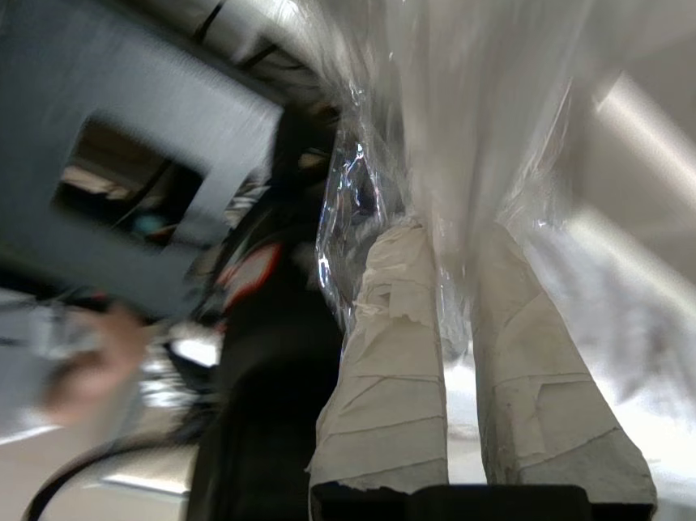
The surface at (64, 212) or the surface at (27, 101): which one is nearer the camera? Tell me briefly.
Answer:
The surface at (27, 101) sits closer.
Work out how far the surface at (147, 277) is from the camera's viewpoint. Tell me briefly.
Answer:
It's 293 mm away.
Estimate the distance from the camera to the surface at (184, 88). Tell me briefly.
Answer:
Its depth is about 233 mm.
I'm checking: the surface at (54, 224) further than 600 mm from the camera?
Answer:
No
Which has the larger depth value, the surface at (9, 260) or the surface at (222, 103)? Tell me briefly.
Answer:
Farther: the surface at (9, 260)
I'd like to know the distance between the surface at (9, 260) and the surface at (147, 277). Tell me briefly.
Answer:
Straight line: 64 mm.
How far are the surface at (64, 212) and the surface at (54, 224) from each other? Tell me briefly.
Answer:
Around 9 mm, point to point.
Estimate how far the surface at (27, 101) lies from the surface at (222, 103) in the physical scene. Tell me briefly.
Answer:
Approximately 77 mm.
